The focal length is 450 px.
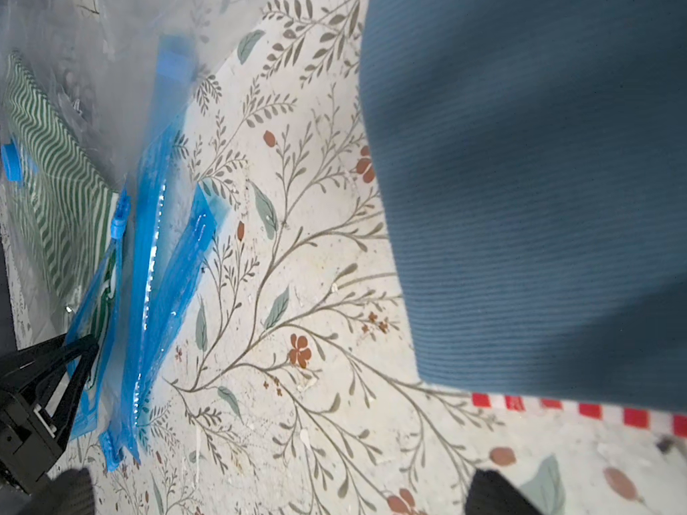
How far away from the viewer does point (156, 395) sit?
0.325 meters

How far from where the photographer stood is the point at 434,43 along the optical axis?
11.4cm

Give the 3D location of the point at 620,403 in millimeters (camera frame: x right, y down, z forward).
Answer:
(61, 30, 112)

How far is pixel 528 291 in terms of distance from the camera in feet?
0.373

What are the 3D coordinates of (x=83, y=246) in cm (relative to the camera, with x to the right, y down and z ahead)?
(-21.1, -0.8, 33.8)

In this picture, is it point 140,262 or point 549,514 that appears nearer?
point 549,514

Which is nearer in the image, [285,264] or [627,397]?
[627,397]

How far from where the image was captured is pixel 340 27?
0.180 metres

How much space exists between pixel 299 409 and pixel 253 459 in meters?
0.054

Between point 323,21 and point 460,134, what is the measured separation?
0.334ft

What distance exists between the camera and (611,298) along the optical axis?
0.350 ft

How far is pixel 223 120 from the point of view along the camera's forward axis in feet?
0.788

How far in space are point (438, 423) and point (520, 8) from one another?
0.404 ft

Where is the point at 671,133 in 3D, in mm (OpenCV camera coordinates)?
(64, -23, 99)

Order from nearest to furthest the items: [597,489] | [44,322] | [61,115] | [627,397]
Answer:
[627,397], [597,489], [61,115], [44,322]

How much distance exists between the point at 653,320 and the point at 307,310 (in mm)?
132

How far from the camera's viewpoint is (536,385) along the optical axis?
0.119 meters

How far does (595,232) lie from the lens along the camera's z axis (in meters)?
0.106

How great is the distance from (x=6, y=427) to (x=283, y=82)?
0.250 m

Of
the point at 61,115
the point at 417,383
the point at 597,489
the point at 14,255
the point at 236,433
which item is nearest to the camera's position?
the point at 597,489

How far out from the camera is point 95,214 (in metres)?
0.313

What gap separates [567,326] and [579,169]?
0.109 feet
